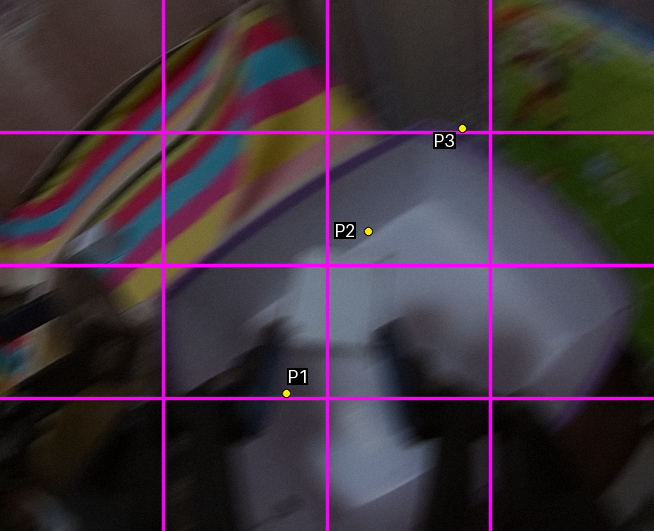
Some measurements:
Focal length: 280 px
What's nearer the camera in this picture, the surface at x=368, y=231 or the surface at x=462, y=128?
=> the surface at x=368, y=231
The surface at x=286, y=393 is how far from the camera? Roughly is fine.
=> about 25 cm
